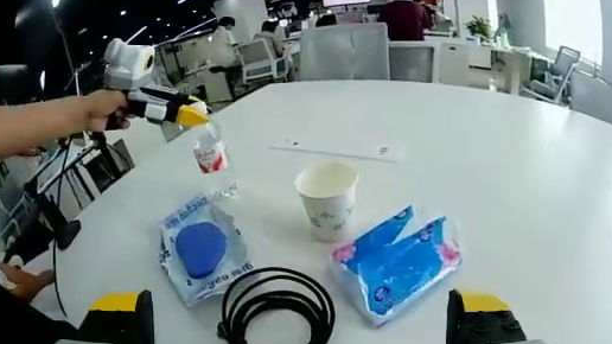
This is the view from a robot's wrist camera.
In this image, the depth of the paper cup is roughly 0.312 m.
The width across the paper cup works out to 0.062 m.
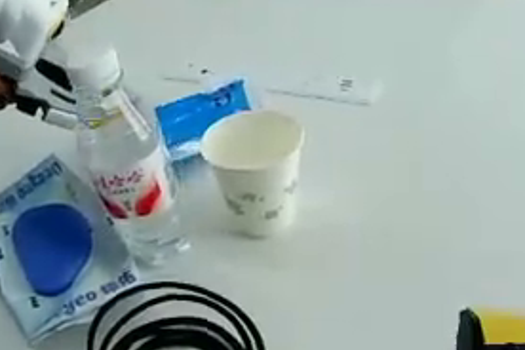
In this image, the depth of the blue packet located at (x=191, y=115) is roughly 0.423 m.
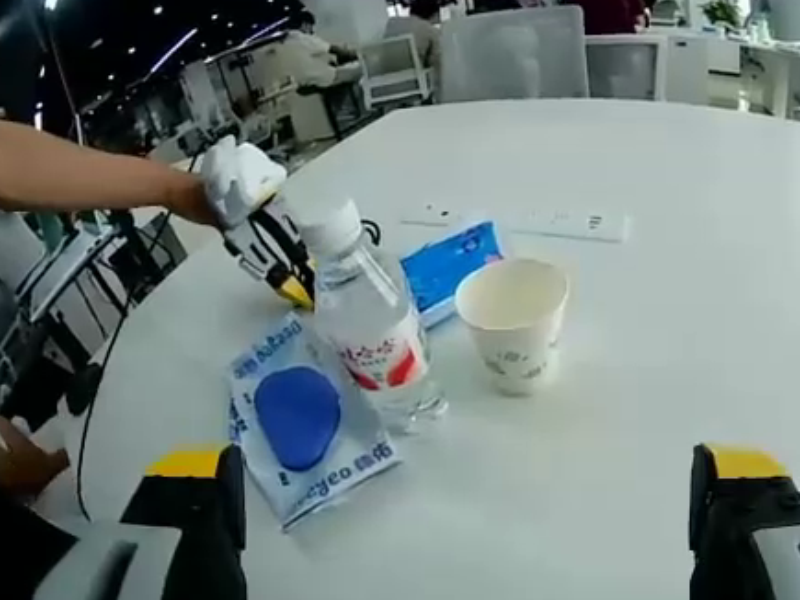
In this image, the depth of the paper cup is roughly 0.265 m.
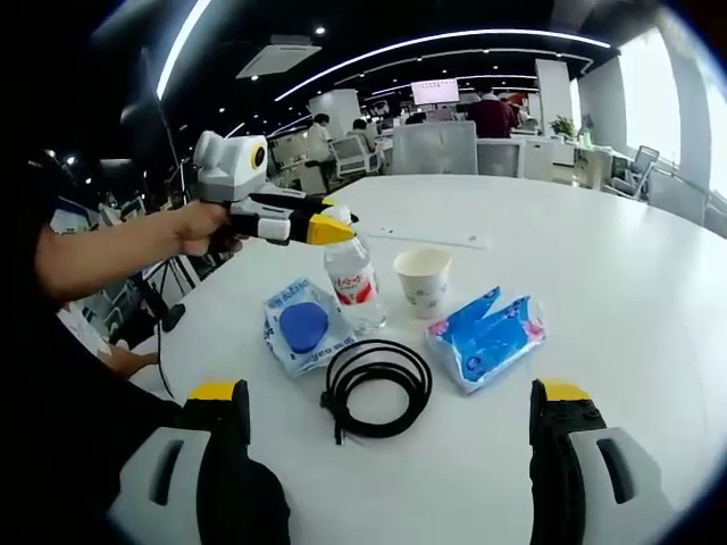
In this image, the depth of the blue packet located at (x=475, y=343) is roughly 0.255 m.
